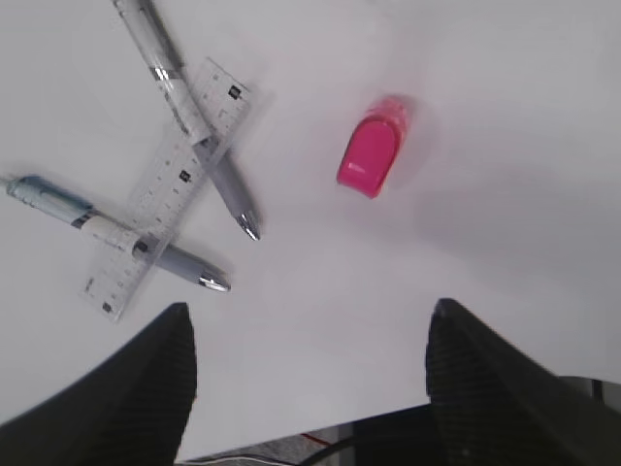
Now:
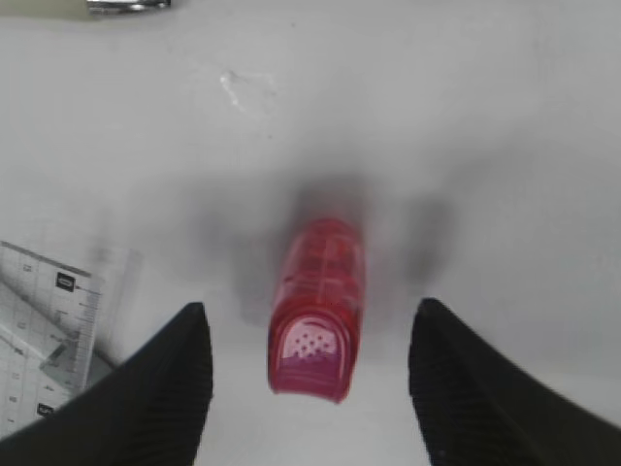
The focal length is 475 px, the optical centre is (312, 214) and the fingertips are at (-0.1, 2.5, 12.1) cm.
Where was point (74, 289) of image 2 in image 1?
[237, 98]
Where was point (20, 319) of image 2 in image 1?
[196, 110]
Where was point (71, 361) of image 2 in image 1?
[215, 146]
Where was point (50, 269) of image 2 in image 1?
[229, 81]
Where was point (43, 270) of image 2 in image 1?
[224, 81]
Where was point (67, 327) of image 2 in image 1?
[223, 122]
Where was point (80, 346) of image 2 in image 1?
[224, 136]
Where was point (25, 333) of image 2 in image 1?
[196, 119]
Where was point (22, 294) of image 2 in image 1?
[205, 93]
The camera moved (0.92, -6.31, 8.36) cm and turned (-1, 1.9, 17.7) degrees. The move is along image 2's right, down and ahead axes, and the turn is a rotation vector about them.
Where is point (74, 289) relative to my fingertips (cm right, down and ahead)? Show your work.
In image 1: (237, 98)
Lens distortion: small
Corrected for the turn = (237, 98) rotated by (1, -1.9, -17.7) degrees = (187, 120)
Parallax in y = 120 - 289 = -169 px
Pixels from centre = 120 - 214 = -94 px
Depth = (focal length × move down - pixels from centre × move ahead) / parallax = (475 × (-6.31) - (-94) × 8.36) / (-169) = (-2997.25 - (-785.84)) / (-169) = -2211.41 / (-169) = 13.1 cm
Right of the camera = (x - centre x) × depth / focal length = (74 - 312) × 13.1 / 475 = -6.6 cm
Down from the camera = (y - centre y) × depth / focal length = (289 - 214) × 13.1 / 475 = 2.1 cm
From the fingertips = (right, down, depth) - fingertips = (-6.6, 2.1, 13.1) - (-0.1, 2.5, 12.1) = (-6.5, -0.4, 1.0) cm
Between the fingers? no
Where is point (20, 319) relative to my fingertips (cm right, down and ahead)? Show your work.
In image 1: (196, 110)
Lens distortion: small
Corrected for the turn = (196, 110) rotated by (1, -1.9, -17.7) degrees = (151, 144)
Parallax in y = 144 - 319 = -175 px
Pixels from centre = 144 - 214 = -70 px
Depth = (focal length × move down - pixels from centre × move ahead) / parallax = (475 × (-6.31) - (-70) × 8.36) / (-175) = (-2997.25 - (-585.2)) / (-175) = -2412.05 / (-175) = 13.8 cm
Right of the camera = (x - centre x) × depth / focal length = (20 - 312) × 13.8 / 475 = -8.5 cm
Down from the camera = (y - centre y) × depth / focal length = (319 - 214) × 13.8 / 475 = 3.1 cm
From the fingertips = (right, down, depth) - fingertips = (-8.5, 3.1, 13.8) - (-0.1, 2.5, 12.1) = (-8.4, 0.6, 1.7) cm
Between the fingers? no
